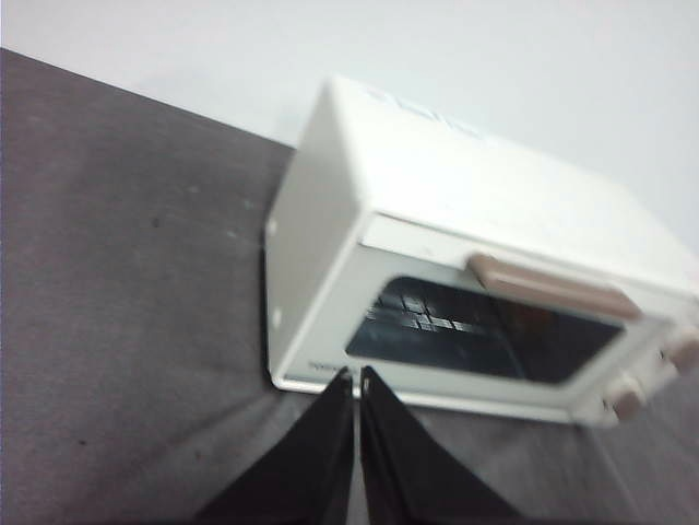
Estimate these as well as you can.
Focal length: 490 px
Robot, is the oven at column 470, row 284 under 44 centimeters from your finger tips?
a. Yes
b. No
a
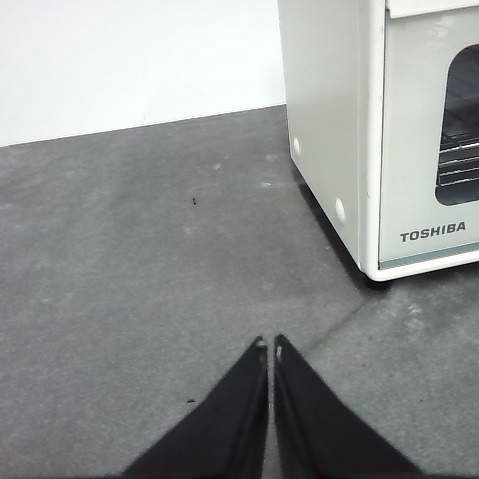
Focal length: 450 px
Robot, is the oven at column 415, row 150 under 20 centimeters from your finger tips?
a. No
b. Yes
b
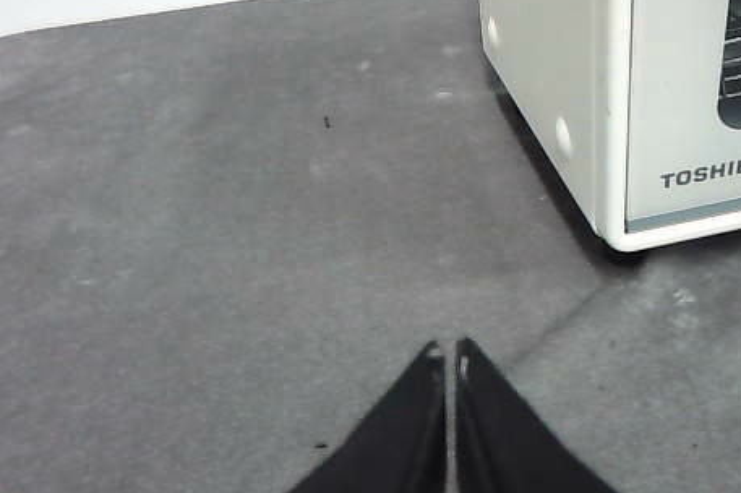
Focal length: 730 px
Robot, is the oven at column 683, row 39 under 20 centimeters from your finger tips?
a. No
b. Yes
b
